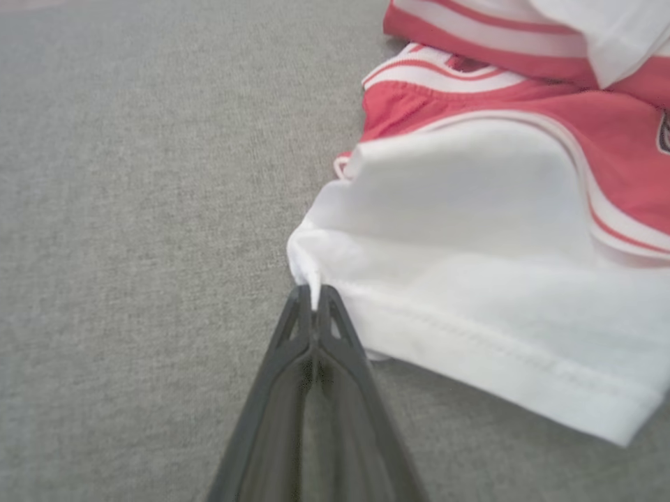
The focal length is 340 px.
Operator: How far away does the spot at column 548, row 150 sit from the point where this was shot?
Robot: That's 9.9 centimetres.
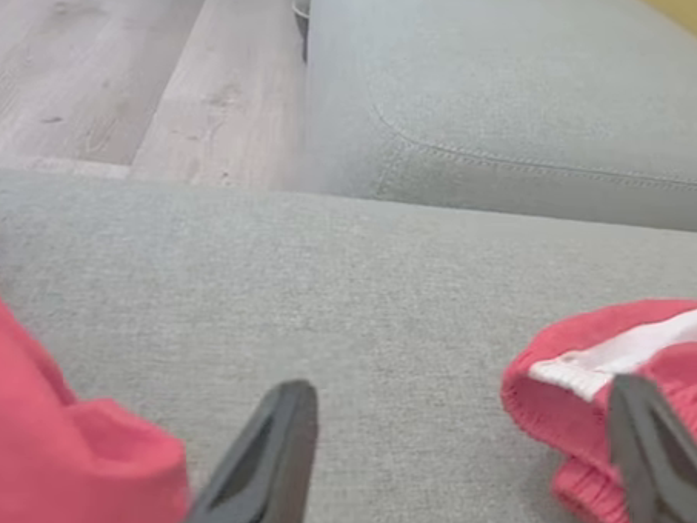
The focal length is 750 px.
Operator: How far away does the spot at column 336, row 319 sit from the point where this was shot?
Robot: That's 29.4 centimetres.
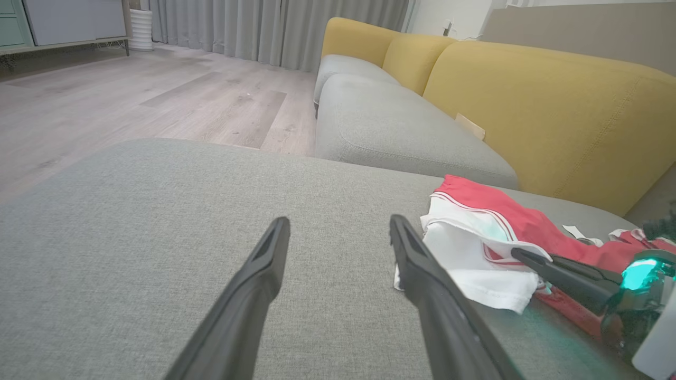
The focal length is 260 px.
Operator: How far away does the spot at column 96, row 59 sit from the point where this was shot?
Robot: That's 196.7 centimetres.
